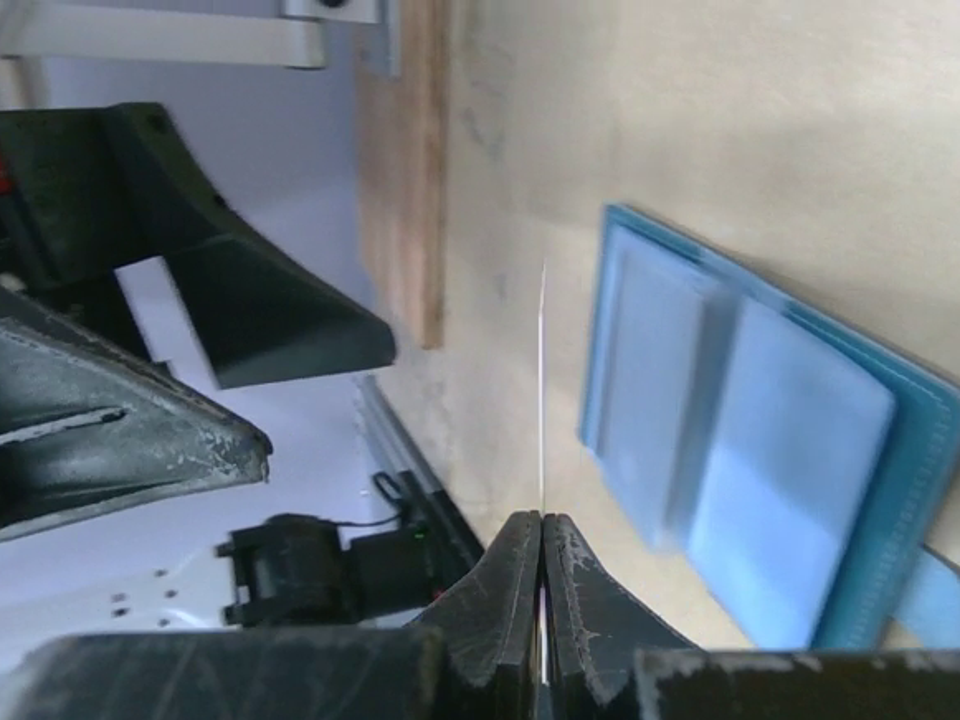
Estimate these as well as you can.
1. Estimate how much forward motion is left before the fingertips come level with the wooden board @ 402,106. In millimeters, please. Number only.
391
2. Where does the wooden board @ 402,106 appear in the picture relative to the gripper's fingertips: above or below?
above
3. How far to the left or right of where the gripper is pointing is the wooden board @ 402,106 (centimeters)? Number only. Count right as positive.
-9.8
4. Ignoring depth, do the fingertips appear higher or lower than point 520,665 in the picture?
higher
